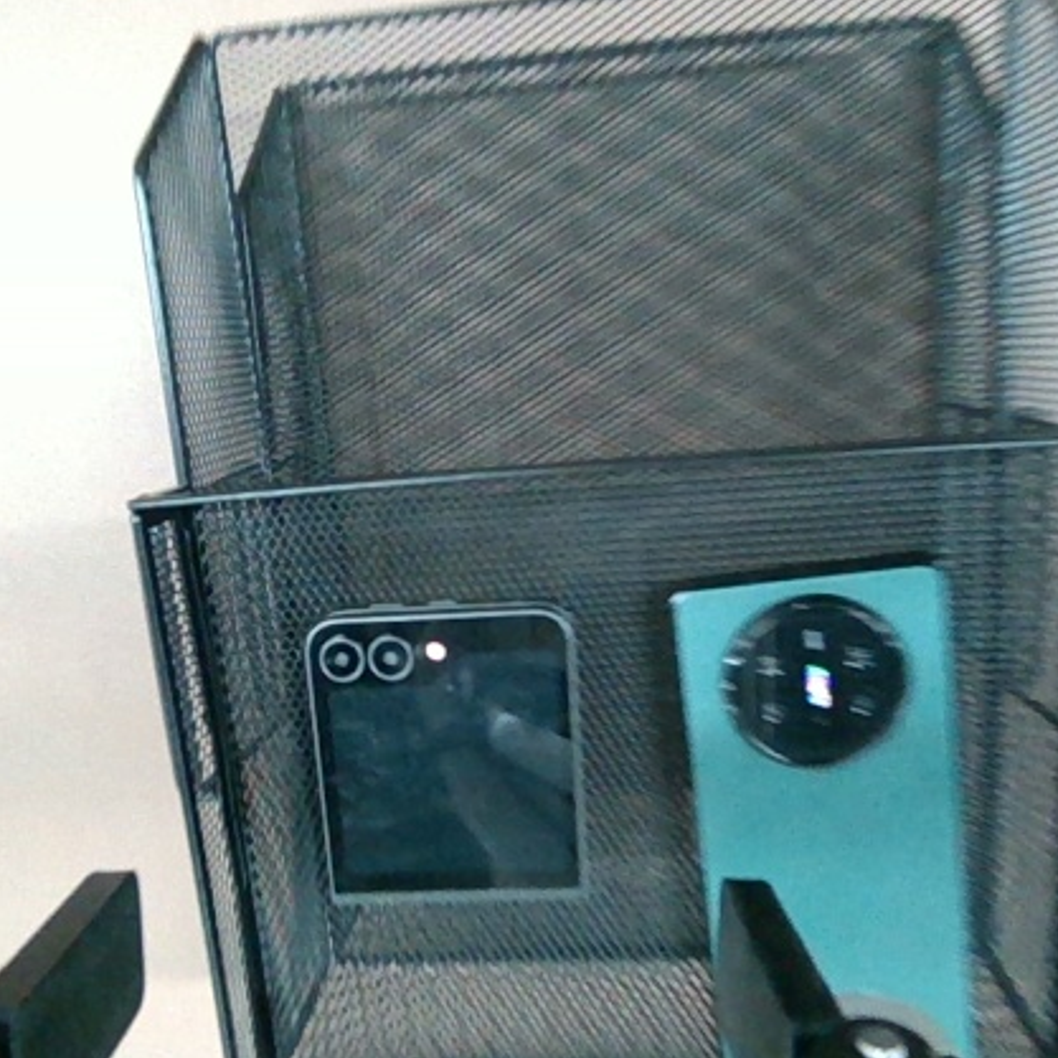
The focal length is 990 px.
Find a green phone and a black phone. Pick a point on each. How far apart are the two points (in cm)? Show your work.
Green phone: at (838, 797), depth ≈ 25.3 cm
Black phone: at (447, 752), depth ≈ 26.6 cm
Offset across the image ≈ 10.2 cm
Depth offset = 26.6 - 25.3 = 1.3 cm
Total distance = √(offset across the image² + depth offset²) = √(10.2² + 1.3²) = 10.3 cm
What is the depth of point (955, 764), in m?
0.249
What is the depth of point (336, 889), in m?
0.279
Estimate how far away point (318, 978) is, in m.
0.341
